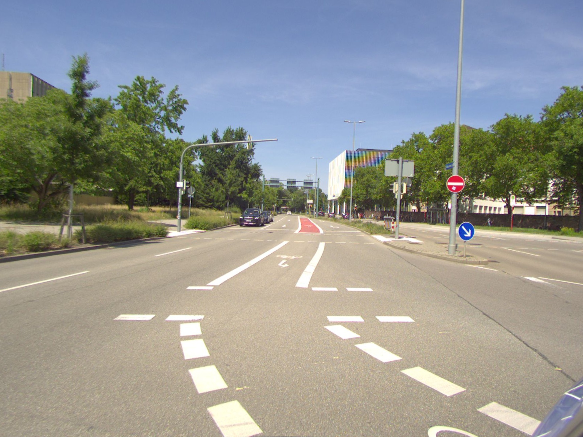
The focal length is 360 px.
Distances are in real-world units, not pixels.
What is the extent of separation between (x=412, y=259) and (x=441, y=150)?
2379 inches

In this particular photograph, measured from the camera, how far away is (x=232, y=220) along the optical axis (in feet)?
114

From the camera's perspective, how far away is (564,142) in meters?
32.1

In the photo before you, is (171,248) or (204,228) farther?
(204,228)

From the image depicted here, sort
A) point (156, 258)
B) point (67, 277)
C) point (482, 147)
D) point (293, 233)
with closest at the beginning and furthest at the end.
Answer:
point (67, 277), point (156, 258), point (293, 233), point (482, 147)

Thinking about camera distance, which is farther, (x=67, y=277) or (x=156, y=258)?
(x=156, y=258)

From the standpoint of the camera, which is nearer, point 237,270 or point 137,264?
point 237,270

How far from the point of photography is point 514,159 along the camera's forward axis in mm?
49687

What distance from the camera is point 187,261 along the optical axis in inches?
407

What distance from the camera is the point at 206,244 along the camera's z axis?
606 inches

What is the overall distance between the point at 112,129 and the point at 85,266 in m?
16.1

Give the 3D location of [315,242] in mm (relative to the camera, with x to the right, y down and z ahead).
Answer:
(1134, 1123, 17637)

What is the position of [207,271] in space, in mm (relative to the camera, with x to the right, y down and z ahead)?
(-2070, 1245, 8845)

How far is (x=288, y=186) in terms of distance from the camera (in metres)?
70.2

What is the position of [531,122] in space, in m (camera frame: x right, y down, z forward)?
(33.73, -12.98, 51.21)

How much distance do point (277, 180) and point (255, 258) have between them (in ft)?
194

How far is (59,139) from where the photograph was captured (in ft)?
40.5

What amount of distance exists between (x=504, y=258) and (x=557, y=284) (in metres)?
4.92

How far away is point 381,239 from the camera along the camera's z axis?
1994 cm

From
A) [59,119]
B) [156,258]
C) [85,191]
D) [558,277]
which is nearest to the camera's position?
[558,277]

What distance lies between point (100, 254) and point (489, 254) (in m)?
13.6

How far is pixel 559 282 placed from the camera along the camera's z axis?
8072 mm

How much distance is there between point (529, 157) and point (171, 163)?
47725 millimetres
